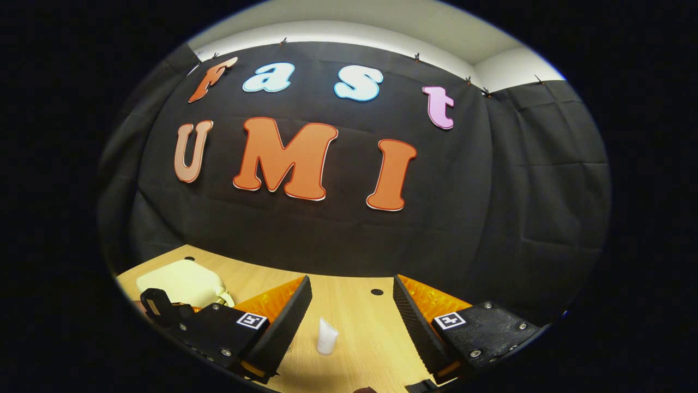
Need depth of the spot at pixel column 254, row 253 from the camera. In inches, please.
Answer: 24 in
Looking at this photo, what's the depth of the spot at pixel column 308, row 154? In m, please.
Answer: 0.56 m
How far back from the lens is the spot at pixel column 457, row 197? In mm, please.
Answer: 671 mm
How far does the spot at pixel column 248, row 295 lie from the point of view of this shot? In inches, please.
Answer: 16 in
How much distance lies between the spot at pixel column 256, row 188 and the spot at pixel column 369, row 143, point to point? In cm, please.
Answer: 44 cm
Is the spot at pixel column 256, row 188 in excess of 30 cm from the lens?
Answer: Yes
